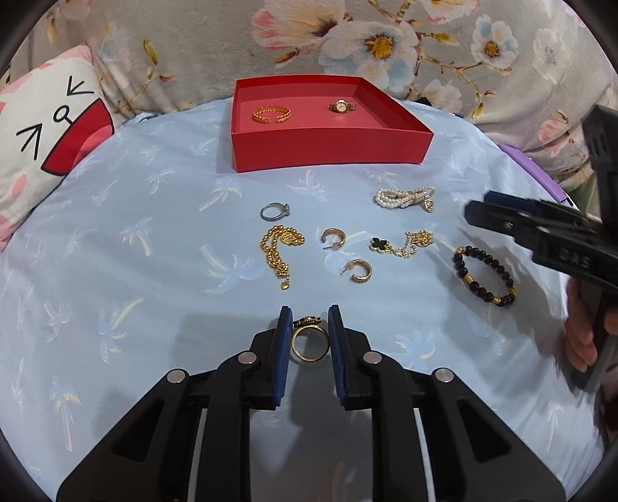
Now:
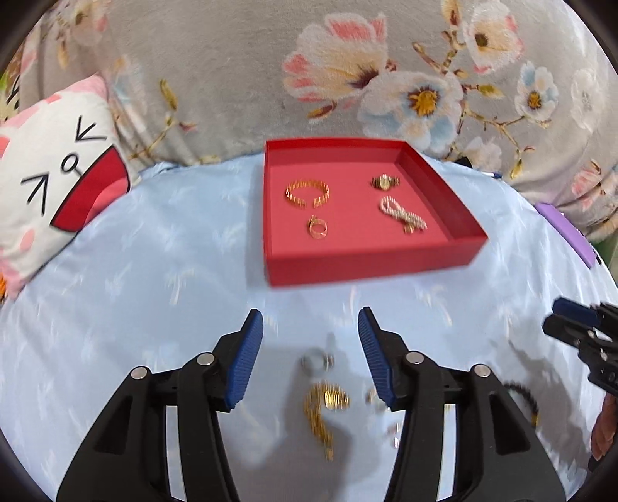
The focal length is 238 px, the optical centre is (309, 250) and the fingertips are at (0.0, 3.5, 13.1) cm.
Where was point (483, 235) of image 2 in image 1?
[428, 133]
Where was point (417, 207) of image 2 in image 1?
[370, 123]
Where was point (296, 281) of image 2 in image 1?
[259, 166]
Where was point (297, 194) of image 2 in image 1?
[263, 115]
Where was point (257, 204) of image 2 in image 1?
[228, 125]
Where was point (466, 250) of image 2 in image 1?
[413, 143]
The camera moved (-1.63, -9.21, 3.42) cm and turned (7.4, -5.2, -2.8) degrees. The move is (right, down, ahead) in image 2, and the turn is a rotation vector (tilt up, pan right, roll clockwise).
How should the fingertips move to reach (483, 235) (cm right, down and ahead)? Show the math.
Same point in image 1: (428, 133)
Lens distortion: too large to triangulate
Depth ≈ 22.0 cm
Right of the camera ≈ 20.0 cm
Down from the camera ≈ -1.7 cm
From the fingertips = (right, down, depth) − fingertips = (20.0, -1.7, 22.0) − (0.0, 3.5, 13.1) = (20.0, -5.2, 8.9) cm
If I closed now, would that point be between the fingertips? no
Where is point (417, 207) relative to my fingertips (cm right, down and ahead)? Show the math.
Same point in image 1: (370, 123)
Lens distortion: too large to triangulate
Depth ≈ 31.5 cm
Right of the camera ≈ 15.7 cm
Down from the camera ≈ -6.3 cm
From the fingertips = (right, down, depth) − fingertips = (15.7, -6.3, 31.5) − (0.0, 3.5, 13.1) = (15.7, -9.8, 18.4) cm
If I closed now, would that point be between the fingertips? no
